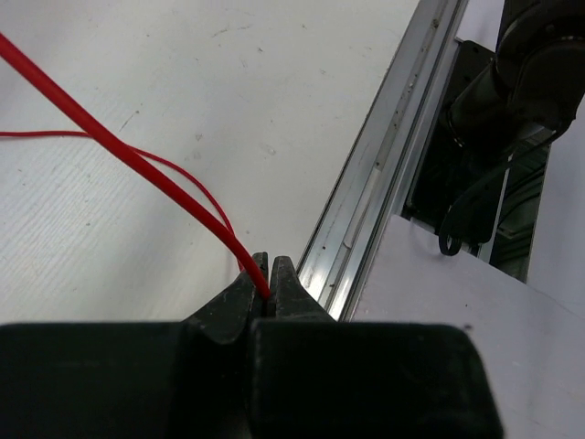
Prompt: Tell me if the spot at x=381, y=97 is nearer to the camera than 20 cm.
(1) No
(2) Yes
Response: (1)

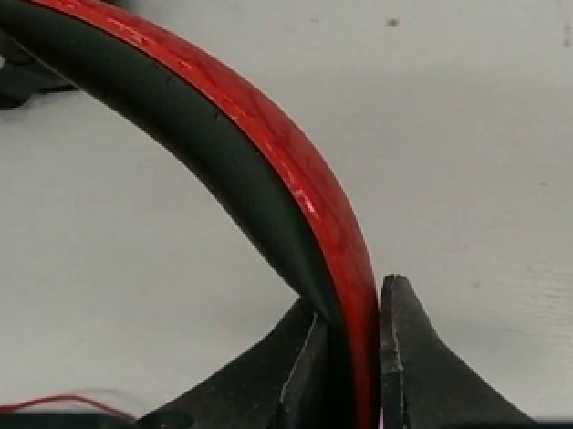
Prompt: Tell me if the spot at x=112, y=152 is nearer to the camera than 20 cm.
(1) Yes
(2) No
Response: (2)

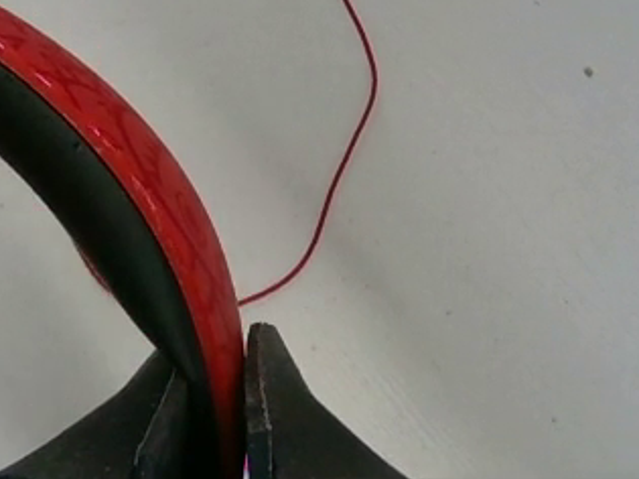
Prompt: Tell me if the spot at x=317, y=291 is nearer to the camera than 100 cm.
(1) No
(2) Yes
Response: (2)

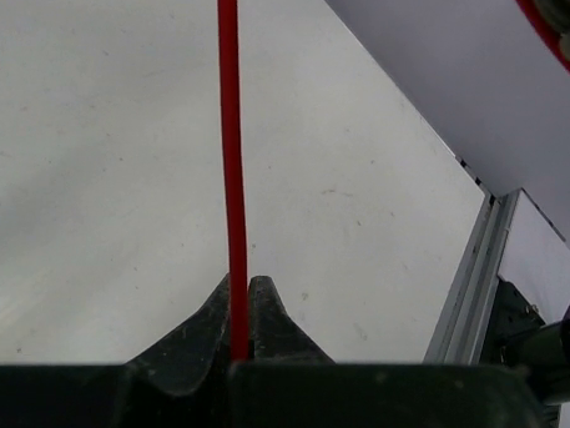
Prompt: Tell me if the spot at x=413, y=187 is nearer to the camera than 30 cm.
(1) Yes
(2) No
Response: (2)

